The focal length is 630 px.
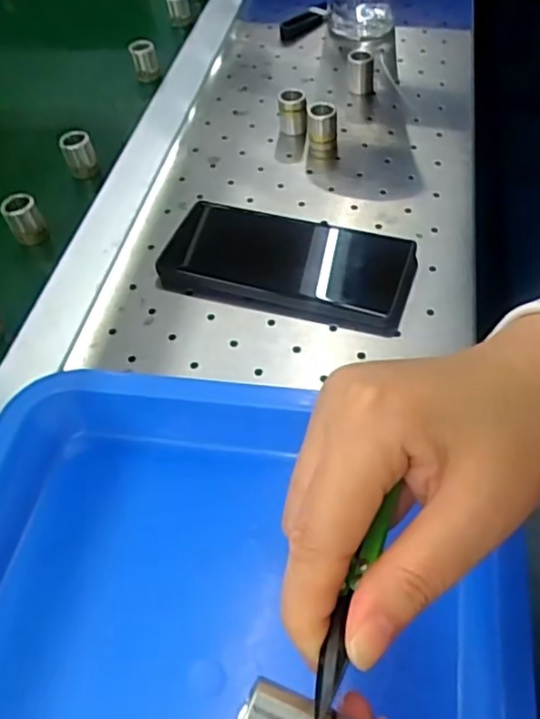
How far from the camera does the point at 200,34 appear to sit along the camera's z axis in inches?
25.35

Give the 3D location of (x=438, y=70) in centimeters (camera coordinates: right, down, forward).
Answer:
(15.2, -26.0, 55.7)

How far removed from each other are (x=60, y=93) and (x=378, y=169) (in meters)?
0.308

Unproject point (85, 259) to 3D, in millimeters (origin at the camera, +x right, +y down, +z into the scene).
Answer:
(-128, -69, 447)

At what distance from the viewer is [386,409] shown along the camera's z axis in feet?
0.582

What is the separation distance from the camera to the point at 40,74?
610mm

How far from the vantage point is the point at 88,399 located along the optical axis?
336mm

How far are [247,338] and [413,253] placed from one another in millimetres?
126

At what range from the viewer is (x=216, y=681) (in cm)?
27.2

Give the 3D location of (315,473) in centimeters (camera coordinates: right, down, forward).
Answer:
(1.4, 3.4, 18.7)

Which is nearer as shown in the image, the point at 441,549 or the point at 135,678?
the point at 441,549

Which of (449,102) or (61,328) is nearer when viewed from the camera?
(61,328)

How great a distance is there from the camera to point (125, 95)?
0.593 metres

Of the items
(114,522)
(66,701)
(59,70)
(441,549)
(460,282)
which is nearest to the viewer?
(441,549)

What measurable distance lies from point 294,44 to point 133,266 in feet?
1.032

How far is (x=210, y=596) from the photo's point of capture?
0.955ft

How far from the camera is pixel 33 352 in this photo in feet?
1.340

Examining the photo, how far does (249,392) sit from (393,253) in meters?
0.150

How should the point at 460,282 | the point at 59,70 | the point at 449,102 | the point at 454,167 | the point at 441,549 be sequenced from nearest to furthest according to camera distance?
the point at 441,549 → the point at 460,282 → the point at 454,167 → the point at 449,102 → the point at 59,70

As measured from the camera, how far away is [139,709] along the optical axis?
274 mm

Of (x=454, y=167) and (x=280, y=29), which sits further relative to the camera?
(x=280, y=29)

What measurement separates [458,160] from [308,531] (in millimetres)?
385

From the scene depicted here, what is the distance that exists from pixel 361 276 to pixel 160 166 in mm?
206
